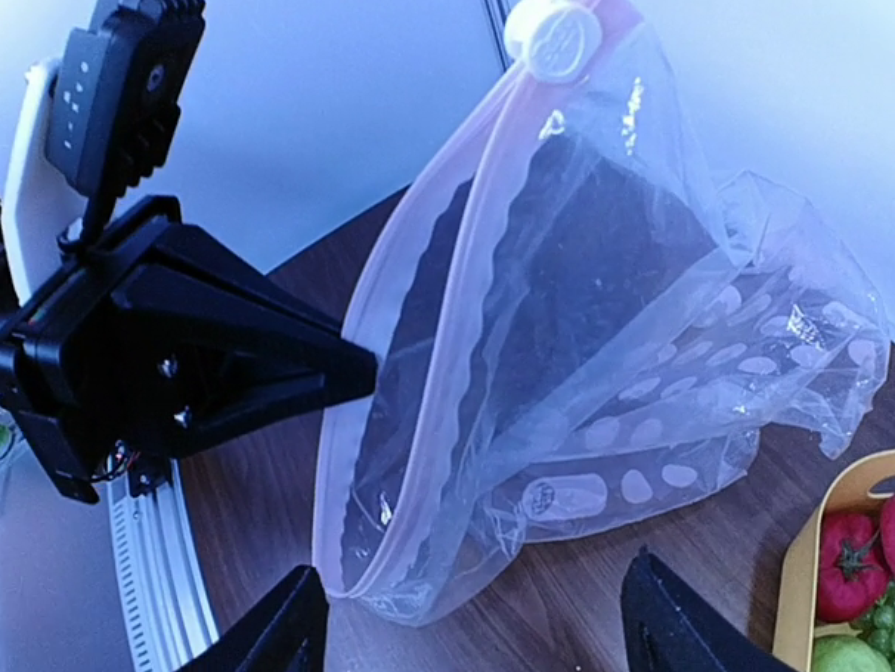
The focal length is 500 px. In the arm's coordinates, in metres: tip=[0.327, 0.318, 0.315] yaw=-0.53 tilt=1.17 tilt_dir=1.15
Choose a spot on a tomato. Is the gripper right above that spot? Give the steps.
Tomato: pixel (852, 572)
Spot straight below the gripper: (573, 659)
Gap right in the picture ≈ 0.196 m
Gap up in the picture ≈ 0.010 m
Picture right, in the arm's axes = (cos(yaw), sin(yaw)) = (cos(-0.53), sin(-0.53)) = (0.863, -0.506)
Picture up, in the arm's axes = (-sin(yaw), cos(yaw)) = (0.506, 0.863)
Move = gap right × picture right + gap up × picture up = 0.196 × (0.863, -0.506) + 0.010 × (0.506, 0.863) = (0.174, -0.091) m
Goal = tip + move = (0.327, 0.318) + (0.174, -0.091) = (0.501, 0.227) m
Length of the move = √(0.174² + (-0.091)²) = 0.196 m
Lined up (within 0.02 m)? 0.196 ≥ 0.02, so no
